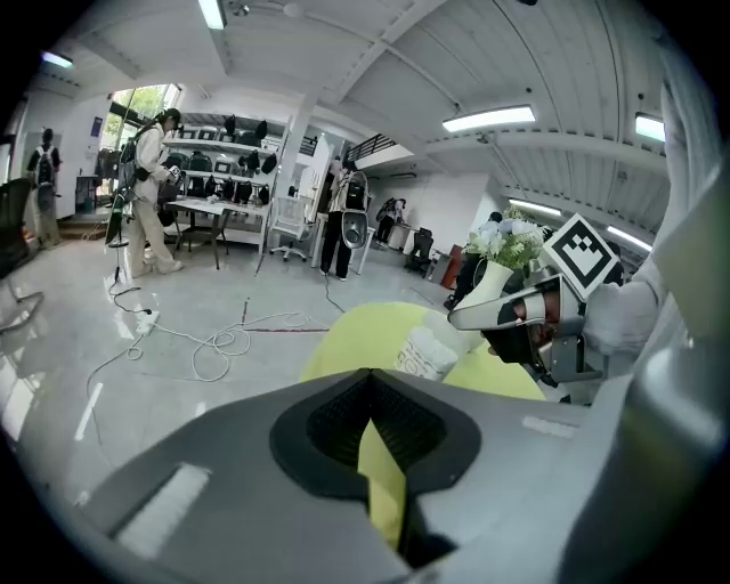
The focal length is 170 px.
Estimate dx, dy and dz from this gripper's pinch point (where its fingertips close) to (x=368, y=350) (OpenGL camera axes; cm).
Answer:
(-0.6, -4.6, -15.6)

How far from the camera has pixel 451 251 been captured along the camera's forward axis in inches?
148.68

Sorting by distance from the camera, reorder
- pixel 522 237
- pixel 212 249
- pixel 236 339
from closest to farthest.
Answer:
pixel 522 237 < pixel 236 339 < pixel 212 249

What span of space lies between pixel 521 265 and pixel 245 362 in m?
1.188

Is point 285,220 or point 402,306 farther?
point 285,220

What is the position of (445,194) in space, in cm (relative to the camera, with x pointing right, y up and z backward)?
(195.9, 239.0, -382.4)

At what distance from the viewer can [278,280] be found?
1.735 metres

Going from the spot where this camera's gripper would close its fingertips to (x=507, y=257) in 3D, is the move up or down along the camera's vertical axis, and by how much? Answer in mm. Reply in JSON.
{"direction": "up", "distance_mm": 114}

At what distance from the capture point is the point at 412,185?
4630 mm

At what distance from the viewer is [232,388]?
2.065 ft

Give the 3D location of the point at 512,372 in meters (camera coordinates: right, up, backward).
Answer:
(0.341, -0.197, -0.311)

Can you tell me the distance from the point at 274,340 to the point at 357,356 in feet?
3.239

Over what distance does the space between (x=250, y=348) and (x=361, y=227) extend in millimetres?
1595

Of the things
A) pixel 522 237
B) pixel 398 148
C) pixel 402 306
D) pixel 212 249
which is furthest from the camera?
pixel 398 148

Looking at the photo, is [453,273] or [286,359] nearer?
[286,359]

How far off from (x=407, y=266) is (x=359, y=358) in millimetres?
4262

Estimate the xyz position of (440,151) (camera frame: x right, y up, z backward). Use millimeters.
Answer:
(1417, 2680, -2671)

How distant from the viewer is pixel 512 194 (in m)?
3.080

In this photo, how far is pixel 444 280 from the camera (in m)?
3.874

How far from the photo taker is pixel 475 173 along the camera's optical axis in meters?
3.161

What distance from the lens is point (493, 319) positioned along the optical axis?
15.5 centimetres

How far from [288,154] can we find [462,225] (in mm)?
3742

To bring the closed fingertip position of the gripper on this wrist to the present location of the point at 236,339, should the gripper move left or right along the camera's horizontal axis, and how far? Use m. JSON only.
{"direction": "left", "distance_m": 0.812}

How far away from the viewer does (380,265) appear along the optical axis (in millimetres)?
3730

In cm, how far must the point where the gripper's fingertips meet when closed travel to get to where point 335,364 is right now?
13.2

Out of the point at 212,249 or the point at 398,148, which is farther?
the point at 398,148

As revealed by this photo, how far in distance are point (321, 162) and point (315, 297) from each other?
16.060ft
